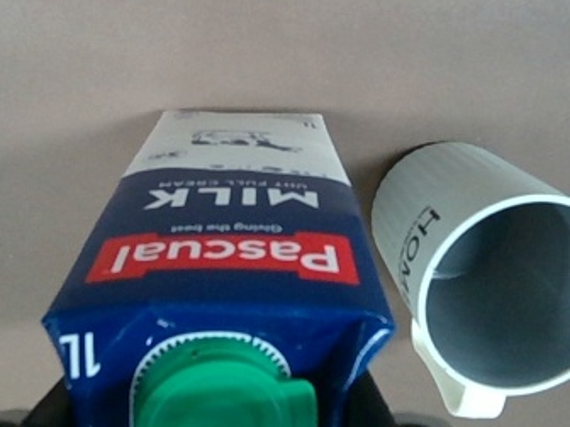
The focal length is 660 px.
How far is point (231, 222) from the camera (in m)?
0.16
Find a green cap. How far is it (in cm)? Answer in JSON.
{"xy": [221, 421], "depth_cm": 12.0}
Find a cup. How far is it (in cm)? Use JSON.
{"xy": [513, 273], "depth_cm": 32.0}
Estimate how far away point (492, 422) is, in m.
0.37
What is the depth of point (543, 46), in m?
0.32
